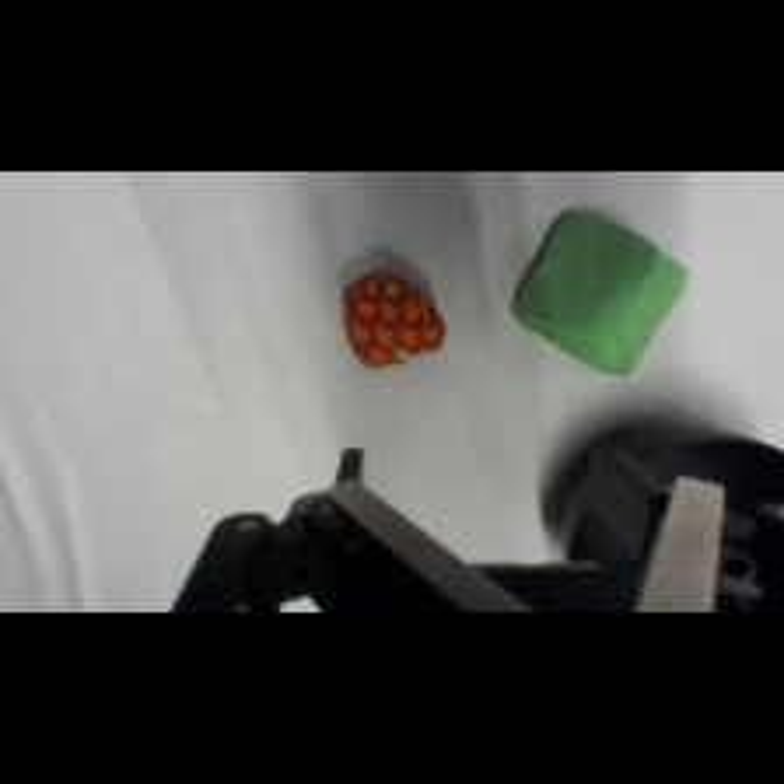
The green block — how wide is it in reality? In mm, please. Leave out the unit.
94
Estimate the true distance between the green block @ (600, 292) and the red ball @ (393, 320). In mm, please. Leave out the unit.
130
